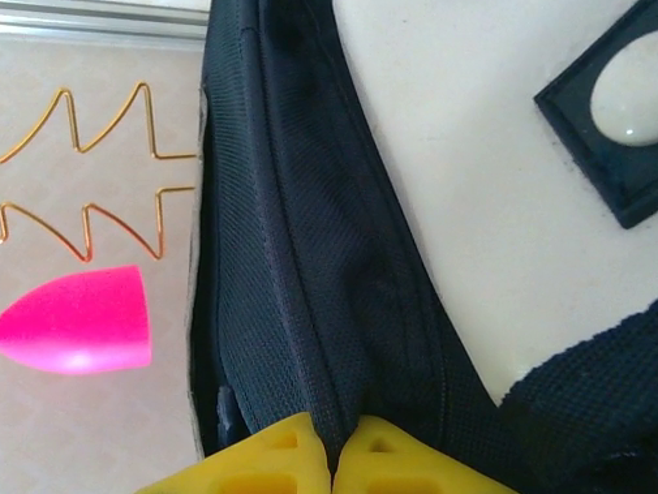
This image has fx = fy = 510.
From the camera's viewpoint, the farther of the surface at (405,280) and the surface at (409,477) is the surface at (405,280).
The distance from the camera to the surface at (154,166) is 25 inches.
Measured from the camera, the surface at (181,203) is 25 inches away.
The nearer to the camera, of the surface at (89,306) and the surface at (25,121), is the surface at (89,306).
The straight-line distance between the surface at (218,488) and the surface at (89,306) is 14 inches.
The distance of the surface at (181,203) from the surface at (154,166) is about 2 inches.
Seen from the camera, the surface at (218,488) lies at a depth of 3 inches.
